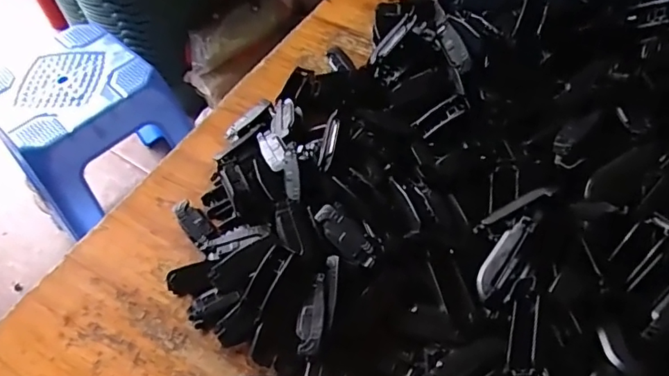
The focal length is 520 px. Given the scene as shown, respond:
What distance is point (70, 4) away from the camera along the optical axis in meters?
1.399

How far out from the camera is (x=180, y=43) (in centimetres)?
134.4

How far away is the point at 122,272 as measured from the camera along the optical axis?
365 millimetres

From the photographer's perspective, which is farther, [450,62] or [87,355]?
[450,62]

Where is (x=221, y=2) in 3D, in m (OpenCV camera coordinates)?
(-0.312, -0.513, 1.435)

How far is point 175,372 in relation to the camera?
1.048ft

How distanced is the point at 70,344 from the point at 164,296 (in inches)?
2.49

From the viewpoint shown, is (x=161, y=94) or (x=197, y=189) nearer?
(x=197, y=189)

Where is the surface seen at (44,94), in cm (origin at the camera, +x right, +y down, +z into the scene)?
(-52.6, -17.0, 94.0)

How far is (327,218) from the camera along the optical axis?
324mm

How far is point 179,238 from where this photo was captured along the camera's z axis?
1.228 ft

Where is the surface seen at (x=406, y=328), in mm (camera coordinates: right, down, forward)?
(42, 82, 303)

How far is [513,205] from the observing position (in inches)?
12.06

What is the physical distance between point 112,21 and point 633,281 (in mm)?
1194

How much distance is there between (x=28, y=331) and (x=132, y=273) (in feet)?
0.235

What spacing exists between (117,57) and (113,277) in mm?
721

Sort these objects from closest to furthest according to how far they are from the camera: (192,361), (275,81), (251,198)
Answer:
1. (192,361)
2. (251,198)
3. (275,81)

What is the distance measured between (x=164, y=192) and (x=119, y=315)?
10.2 cm

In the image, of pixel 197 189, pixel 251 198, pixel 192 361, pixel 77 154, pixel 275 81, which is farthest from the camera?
pixel 77 154

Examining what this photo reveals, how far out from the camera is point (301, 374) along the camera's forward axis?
0.300 meters

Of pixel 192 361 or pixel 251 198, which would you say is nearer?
pixel 192 361

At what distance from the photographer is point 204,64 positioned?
124.2cm

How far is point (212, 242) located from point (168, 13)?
1088 mm
